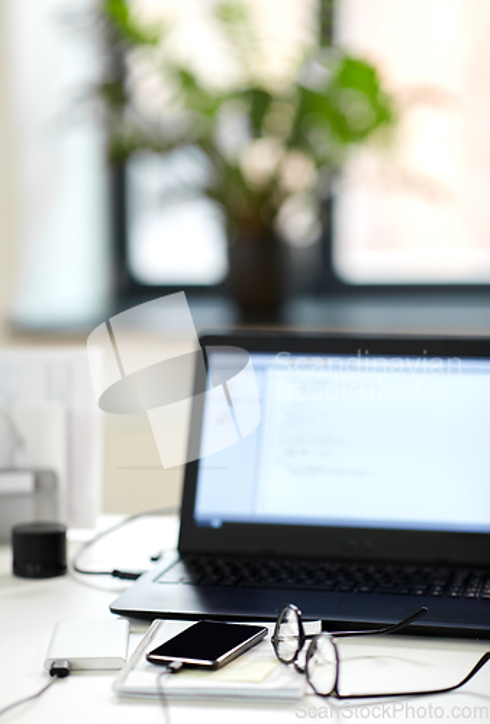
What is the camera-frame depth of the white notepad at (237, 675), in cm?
162.5
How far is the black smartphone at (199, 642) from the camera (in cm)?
166.8
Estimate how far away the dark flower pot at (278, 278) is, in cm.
317.8
